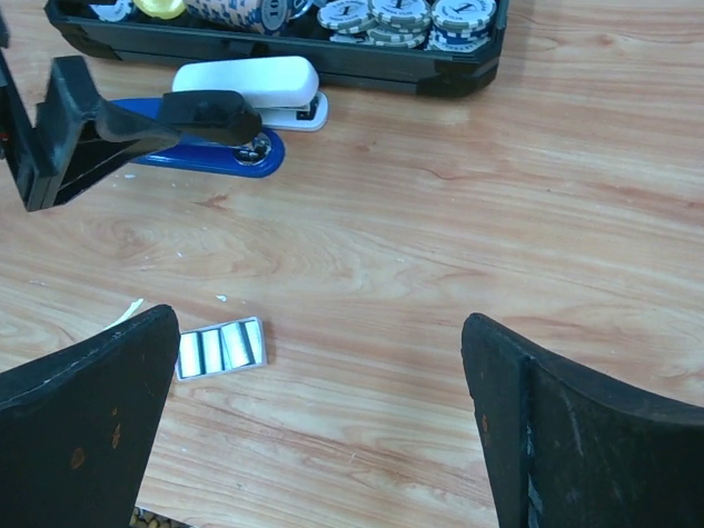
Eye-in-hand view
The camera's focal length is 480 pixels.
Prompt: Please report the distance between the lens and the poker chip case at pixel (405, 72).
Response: 12.2 inches

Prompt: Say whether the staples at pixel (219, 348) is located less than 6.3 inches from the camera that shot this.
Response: nope

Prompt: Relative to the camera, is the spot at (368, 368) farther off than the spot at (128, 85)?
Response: nope

